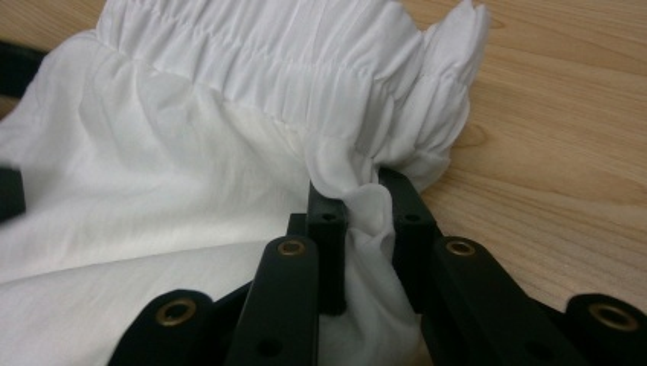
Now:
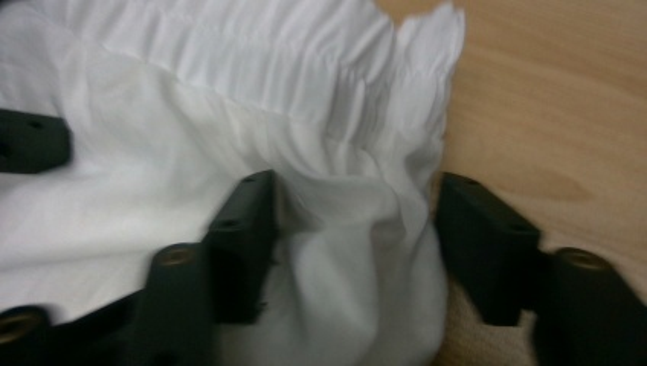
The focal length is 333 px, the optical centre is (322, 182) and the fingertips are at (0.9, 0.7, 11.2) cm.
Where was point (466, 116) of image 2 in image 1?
[511, 120]
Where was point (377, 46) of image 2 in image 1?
[410, 60]
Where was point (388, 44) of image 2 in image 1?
[419, 57]
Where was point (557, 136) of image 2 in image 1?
[615, 139]
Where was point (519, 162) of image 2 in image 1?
[573, 166]
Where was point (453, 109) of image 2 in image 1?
[498, 113]
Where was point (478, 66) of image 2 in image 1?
[522, 71]
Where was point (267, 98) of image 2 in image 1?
[309, 117]
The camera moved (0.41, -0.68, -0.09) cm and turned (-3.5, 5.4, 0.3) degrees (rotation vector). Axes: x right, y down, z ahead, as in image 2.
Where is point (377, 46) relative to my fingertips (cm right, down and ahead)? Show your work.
Match in image 1: (410, 60)
Lens distortion: small
With the camera's turn undone = (410, 60) rotated by (3.5, -5.4, -0.3) degrees = (378, 39)
Shift in y = 39 − 46 = -7 px, too small to triangulate
Depth by eye ≈ 12.8 cm
Right of the camera = (x − centre x) × depth ÷ focal length = (377 − 322) × 12.8 ÷ 333 = 2.1 cm
Down from the camera = (y − centre y) × depth ÷ focal length = (46 − 182) × 12.8 ÷ 333 = -5.2 cm
Offset = (right, down, depth) − fingertips = (2.1, -5.2, 12.8) − (0.9, 0.7, 11.2) = (1.2, -5.9, 1.6) cm
Between the fingers? no
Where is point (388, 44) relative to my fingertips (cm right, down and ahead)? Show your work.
Match in image 1: (419, 57)
Lens distortion: small
With the camera's turn undone = (419, 57) rotated by (3.5, -5.4, -0.3) degrees = (387, 36)
Shift in y = 36 − 44 = -8 px, too small to triangulate
Depth by eye ≈ 12.8 cm
Right of the camera = (x − centre x) × depth ÷ focal length = (388 − 322) × 12.8 ÷ 333 = 2.5 cm
Down from the camera = (y − centre y) × depth ÷ focal length = (44 − 182) × 12.8 ÷ 333 = -5.3 cm
Offset = (right, down, depth) − fingertips = (2.5, -5.3, 12.8) − (0.9, 0.7, 11.2) = (1.6, -6.0, 1.6) cm
Between the fingers? no
